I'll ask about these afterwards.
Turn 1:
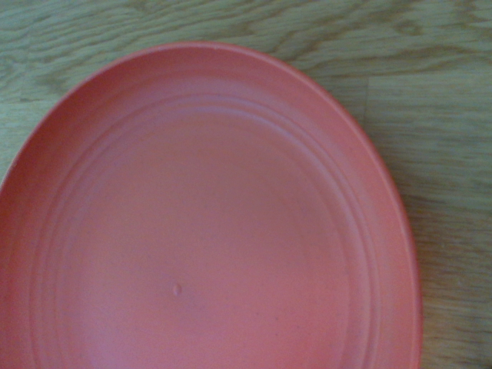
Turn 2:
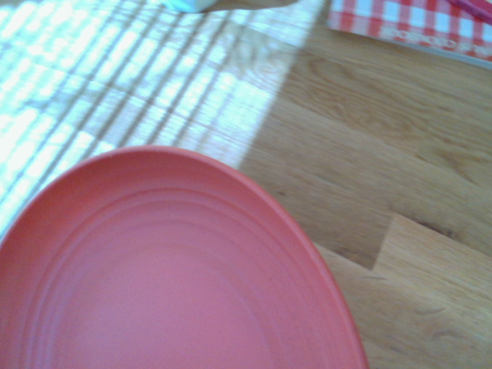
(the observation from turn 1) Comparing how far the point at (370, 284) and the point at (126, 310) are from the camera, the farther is the point at (126, 310).
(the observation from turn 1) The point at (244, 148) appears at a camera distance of eighteen centimetres.
